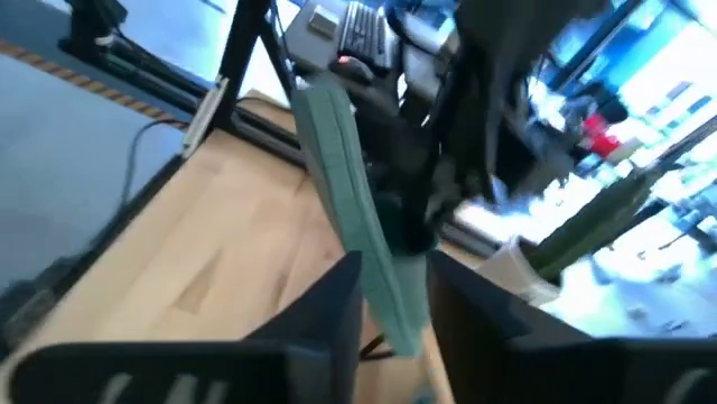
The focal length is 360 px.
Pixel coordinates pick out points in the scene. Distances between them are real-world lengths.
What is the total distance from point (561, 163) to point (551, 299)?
464 millimetres

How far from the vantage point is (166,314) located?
1.430 ft

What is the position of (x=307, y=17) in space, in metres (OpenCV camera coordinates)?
(-0.180, -0.583, 1.137)

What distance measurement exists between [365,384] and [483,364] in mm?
489

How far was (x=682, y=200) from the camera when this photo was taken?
315.7 cm

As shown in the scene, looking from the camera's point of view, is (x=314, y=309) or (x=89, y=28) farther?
(x=89, y=28)

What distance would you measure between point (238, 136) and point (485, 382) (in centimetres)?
70.6

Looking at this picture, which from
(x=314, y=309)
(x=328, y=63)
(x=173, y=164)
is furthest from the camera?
(x=328, y=63)

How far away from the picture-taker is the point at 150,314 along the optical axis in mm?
427

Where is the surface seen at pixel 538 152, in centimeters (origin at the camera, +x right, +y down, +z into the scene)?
(12.7, -3.7, 26.4)

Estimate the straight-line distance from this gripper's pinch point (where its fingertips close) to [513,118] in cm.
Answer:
19.2

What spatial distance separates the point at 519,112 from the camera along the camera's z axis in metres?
0.256

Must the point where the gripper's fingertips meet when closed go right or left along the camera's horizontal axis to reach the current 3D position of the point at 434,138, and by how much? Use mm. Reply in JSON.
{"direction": "right", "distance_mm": 36}

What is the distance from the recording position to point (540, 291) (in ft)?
2.082

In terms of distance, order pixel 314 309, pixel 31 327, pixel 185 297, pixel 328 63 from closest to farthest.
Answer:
pixel 314 309, pixel 31 327, pixel 185 297, pixel 328 63

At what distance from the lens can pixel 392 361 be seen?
546mm

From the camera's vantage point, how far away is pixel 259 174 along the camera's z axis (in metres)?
0.663

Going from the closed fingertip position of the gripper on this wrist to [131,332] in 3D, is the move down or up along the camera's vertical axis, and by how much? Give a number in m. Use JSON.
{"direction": "down", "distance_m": 0.128}

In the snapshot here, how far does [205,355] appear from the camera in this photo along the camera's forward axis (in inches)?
1.35

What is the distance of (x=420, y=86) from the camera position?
930 millimetres

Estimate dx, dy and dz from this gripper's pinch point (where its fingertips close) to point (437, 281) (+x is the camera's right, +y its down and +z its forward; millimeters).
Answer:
(8, 1, -16)

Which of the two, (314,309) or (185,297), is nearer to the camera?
(314,309)

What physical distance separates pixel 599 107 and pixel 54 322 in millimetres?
3558

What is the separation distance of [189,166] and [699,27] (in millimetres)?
3881

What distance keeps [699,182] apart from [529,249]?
349.6cm

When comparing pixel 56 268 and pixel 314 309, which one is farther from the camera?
pixel 56 268

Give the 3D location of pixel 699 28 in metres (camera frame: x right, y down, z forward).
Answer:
(2.620, -1.363, 2.824)
